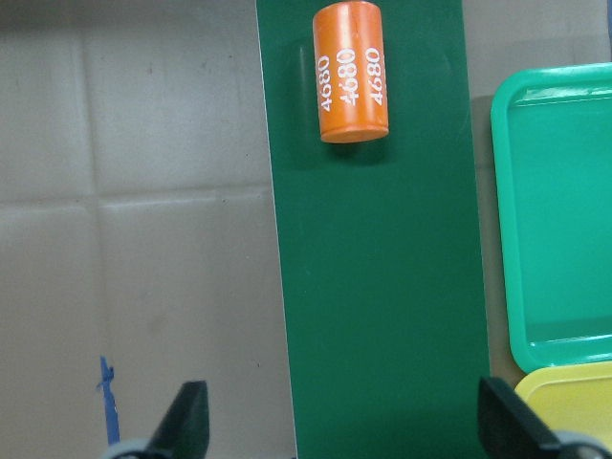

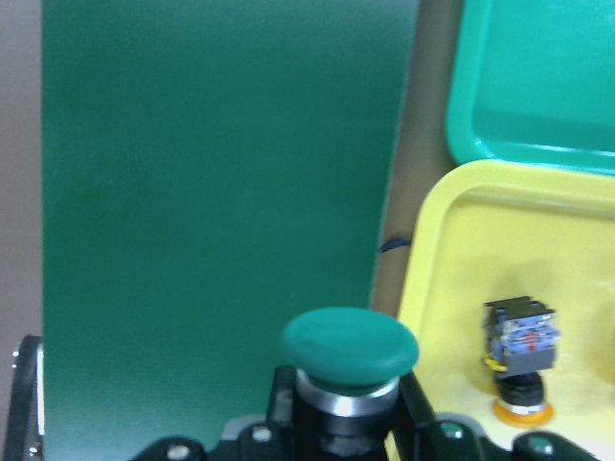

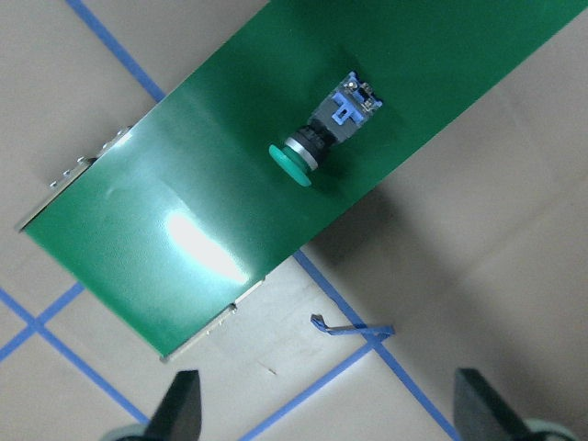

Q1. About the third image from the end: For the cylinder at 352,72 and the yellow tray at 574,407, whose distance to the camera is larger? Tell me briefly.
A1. The yellow tray.

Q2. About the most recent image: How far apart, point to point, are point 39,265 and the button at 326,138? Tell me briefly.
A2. ~29.7 cm

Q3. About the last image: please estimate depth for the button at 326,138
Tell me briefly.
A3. 31.1 cm from the camera.

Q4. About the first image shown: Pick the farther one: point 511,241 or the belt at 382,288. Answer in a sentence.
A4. Point 511,241 is more distant.

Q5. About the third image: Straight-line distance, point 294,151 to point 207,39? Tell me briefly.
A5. Approximately 14.4 cm.

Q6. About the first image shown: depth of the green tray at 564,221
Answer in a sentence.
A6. Its depth is about 39.9 cm.

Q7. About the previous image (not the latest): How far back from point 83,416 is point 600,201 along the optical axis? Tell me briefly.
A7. By about 4.4 cm.

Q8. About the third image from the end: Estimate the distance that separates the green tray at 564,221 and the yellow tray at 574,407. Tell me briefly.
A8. Roughly 17.3 cm.

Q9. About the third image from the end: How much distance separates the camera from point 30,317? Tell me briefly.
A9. Maybe 37.8 cm.

